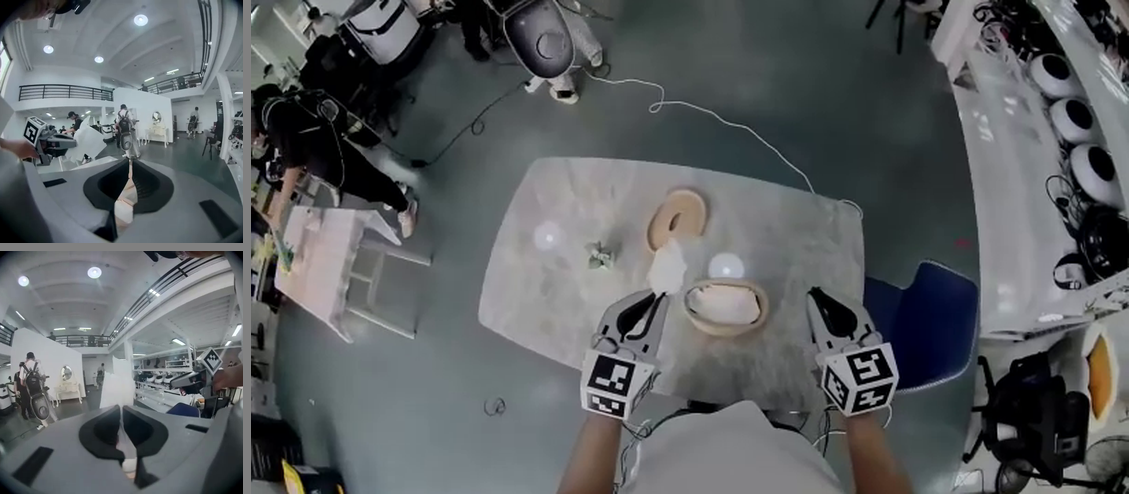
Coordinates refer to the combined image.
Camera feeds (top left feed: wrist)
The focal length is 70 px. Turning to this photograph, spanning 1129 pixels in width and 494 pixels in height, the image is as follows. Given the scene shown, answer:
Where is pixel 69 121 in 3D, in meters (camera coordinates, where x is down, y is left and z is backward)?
(-0.043, 5.389, -6.655)

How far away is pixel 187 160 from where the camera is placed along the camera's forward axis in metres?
1.357

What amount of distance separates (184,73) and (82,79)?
9.065 m

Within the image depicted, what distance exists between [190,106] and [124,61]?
19.956 ft

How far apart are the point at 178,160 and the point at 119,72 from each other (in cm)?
738.0

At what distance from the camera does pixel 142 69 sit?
577.5 centimetres

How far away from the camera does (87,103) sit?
4271 mm

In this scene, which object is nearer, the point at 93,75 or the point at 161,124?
the point at 161,124

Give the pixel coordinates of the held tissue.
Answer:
[92,141]

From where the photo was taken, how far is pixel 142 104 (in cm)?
358.5

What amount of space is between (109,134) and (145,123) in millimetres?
2297

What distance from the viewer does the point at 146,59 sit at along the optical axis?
4.494 m

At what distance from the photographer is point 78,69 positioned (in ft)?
13.481

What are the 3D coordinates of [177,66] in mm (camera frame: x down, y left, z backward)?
(-5129, -4854, -4359)

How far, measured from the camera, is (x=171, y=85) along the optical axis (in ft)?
12.341

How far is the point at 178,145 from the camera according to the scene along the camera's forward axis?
2433 mm

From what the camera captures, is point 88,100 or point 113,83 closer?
point 88,100

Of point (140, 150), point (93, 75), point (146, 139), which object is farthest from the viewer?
point (93, 75)
